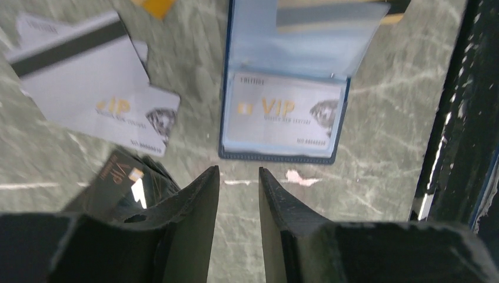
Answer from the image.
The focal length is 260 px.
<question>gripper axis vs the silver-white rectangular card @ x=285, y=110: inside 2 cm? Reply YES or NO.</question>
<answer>NO</answer>
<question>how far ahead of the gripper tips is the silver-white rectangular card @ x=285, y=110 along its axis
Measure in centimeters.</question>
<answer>6.8</answer>
